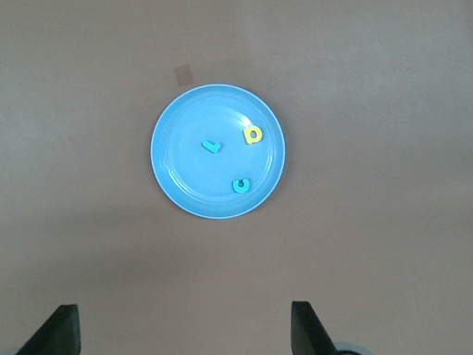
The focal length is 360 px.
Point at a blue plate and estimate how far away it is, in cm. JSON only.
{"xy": [189, 181], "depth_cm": 55.0}
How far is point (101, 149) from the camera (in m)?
0.558
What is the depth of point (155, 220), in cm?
56.7
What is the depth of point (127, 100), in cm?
54.8
